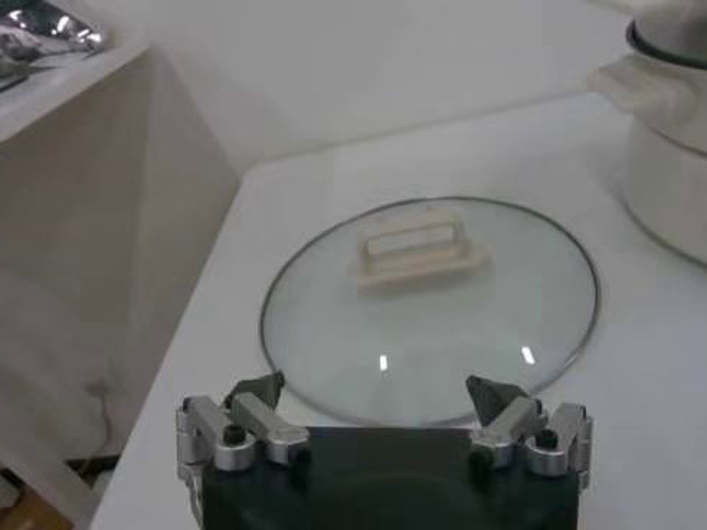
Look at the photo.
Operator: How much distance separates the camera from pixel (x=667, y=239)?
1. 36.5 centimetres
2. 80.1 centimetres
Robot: 1
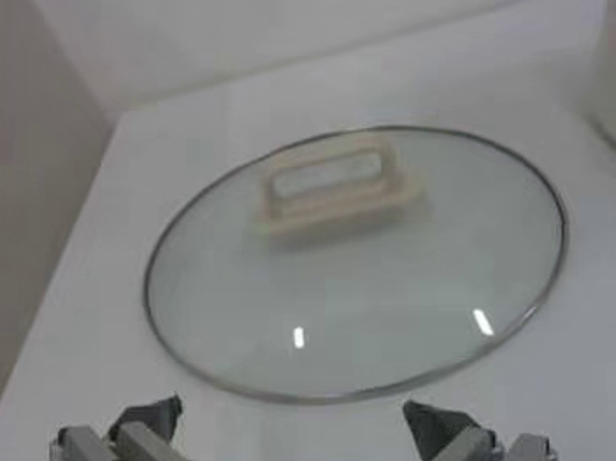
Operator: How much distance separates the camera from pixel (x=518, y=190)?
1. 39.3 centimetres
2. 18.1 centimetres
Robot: 1
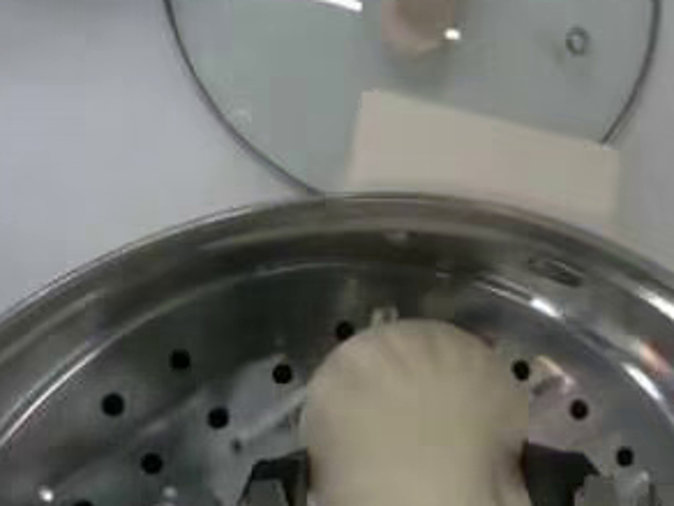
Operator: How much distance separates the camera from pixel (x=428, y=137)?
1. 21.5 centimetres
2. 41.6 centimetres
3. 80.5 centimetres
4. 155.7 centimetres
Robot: 1
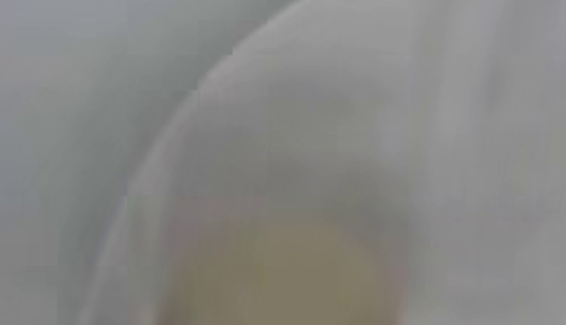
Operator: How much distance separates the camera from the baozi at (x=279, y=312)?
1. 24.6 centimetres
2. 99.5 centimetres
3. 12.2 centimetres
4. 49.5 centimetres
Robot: 1
